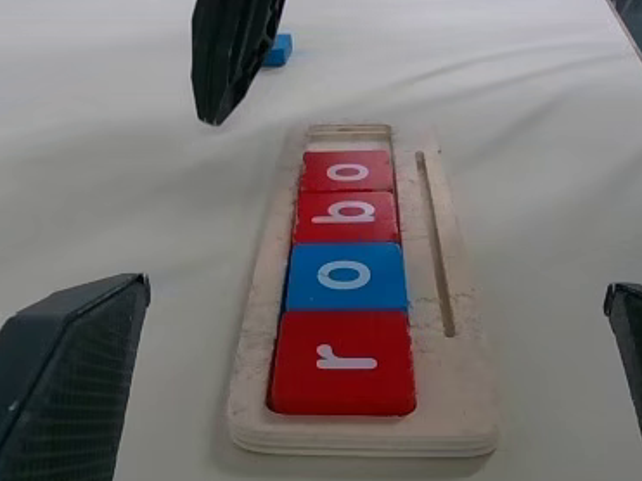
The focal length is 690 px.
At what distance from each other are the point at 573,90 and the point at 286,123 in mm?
143

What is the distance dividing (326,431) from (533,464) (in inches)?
1.85

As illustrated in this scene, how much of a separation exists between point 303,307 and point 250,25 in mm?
112

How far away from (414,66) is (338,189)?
0.16 meters

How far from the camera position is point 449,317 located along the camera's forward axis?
189 millimetres

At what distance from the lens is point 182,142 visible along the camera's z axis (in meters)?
0.30

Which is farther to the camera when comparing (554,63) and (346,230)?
(554,63)

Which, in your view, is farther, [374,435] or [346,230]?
[346,230]

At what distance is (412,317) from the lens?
0.19 metres

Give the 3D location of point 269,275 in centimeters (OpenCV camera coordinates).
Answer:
(-1.6, 1.1, 20.7)

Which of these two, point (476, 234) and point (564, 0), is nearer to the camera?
point (476, 234)

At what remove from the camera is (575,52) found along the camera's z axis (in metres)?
0.38

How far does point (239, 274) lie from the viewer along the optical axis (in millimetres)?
214

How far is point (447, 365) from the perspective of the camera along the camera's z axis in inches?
6.75

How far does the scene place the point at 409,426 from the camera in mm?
155

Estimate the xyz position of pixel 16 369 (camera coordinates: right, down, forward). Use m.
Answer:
(-0.030, 0.013, 0.067)

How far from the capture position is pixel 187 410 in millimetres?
168
